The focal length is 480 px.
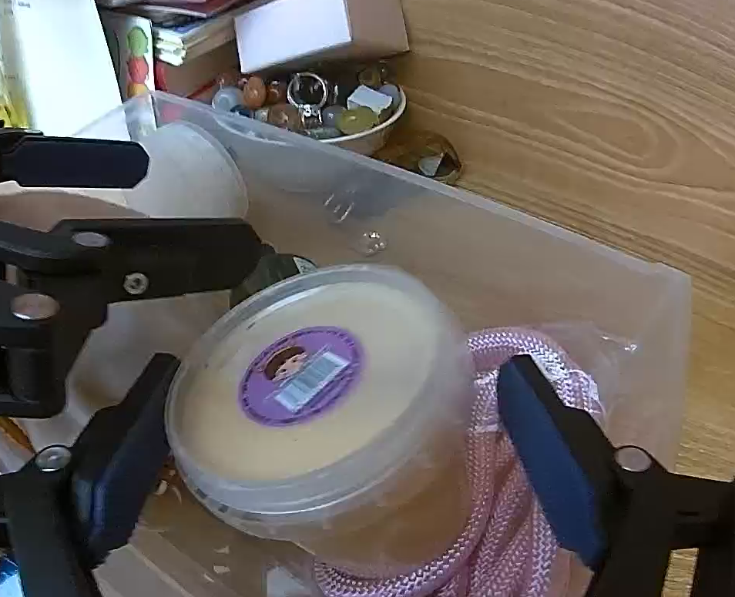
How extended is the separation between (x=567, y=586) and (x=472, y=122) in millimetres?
253

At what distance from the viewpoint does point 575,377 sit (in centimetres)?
15.2

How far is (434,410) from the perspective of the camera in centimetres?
8.9

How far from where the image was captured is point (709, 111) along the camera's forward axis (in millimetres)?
199

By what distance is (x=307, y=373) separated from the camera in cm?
9.9

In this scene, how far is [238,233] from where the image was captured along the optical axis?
0.377 feet

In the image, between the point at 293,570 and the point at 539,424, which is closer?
the point at 539,424

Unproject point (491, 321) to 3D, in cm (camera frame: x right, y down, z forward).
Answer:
(5.2, 1.0, 19.5)

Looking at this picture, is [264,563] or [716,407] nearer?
[264,563]

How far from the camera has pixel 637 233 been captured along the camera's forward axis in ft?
0.879

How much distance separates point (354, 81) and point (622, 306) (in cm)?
18.0

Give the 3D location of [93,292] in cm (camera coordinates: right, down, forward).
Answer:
(-5.1, 0.0, 7.9)

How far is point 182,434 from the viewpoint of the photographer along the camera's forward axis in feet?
0.305

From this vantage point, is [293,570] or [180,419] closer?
[180,419]

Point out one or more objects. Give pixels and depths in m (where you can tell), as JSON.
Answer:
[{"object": "clear plastic bin", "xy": [502, 253]}, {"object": "purple label", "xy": [310, 399], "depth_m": 0.094}, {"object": "pink rope", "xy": [502, 561]}]

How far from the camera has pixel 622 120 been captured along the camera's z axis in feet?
0.753

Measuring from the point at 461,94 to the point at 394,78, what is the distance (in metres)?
0.044

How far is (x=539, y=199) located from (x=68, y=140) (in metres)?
0.260
